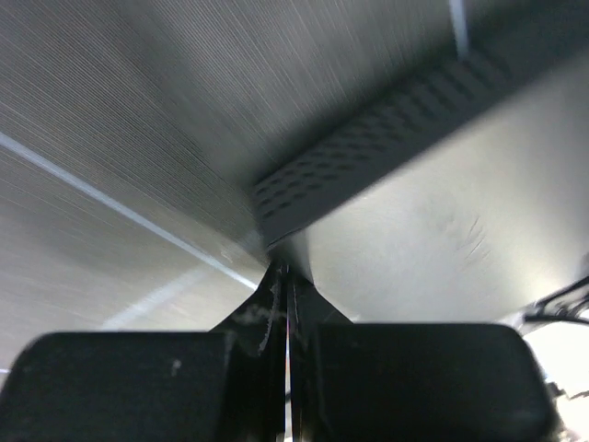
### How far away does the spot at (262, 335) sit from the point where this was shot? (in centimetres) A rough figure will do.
~8 cm

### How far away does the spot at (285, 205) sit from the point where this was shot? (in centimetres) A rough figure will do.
~10 cm

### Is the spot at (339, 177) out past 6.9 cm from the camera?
Yes

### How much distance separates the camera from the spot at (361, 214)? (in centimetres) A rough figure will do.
~10 cm

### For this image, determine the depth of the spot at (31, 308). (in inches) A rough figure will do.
~5 in

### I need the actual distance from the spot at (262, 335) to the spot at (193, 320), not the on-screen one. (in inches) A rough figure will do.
~4 in

